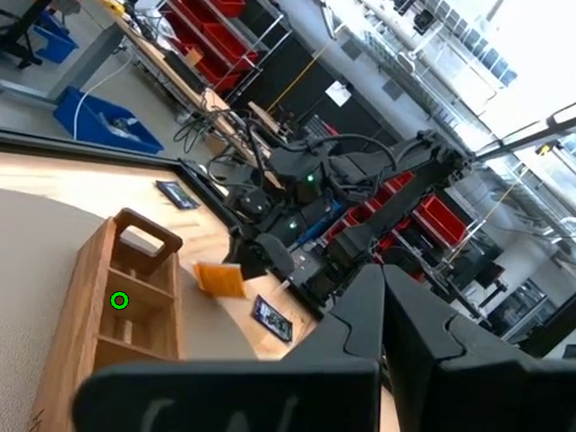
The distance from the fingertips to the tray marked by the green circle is 311 mm.
